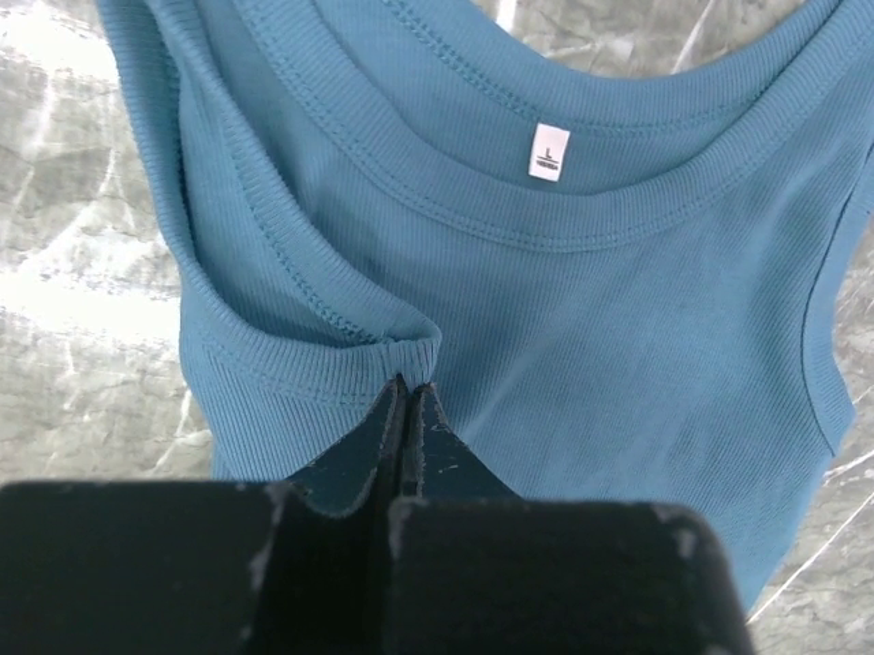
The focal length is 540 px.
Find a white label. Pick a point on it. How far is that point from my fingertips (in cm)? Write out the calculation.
Where the fingertips would meet: at (413, 394), depth ≈ 14.9 cm
White label: at (551, 139), depth ≈ 17.0 cm
Forward = object depth - fingertip depth = 17.0 - 14.9 = 2.1 cm
Right of the fingertips ≈ 4.3 cm
Down from the fingertips ≈ -7.9 cm
Total distance = √(forward² + right² + down²) = √(2.1² + 4.3² + (-7.9)²) = 9.2 cm
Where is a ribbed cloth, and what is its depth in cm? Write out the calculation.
Location: (617, 324)
Opposite edges: (182, 303), (833, 303)
Apparent span = 833 - 182 = 651 px
Physical span ≈ 23.1 cm
Distance from the camera = focal length × physical span / apparent span = 540 × 23.1 / 651 = 19.2 cm
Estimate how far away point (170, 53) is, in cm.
14.3
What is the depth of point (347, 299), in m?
0.163
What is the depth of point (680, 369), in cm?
21.0
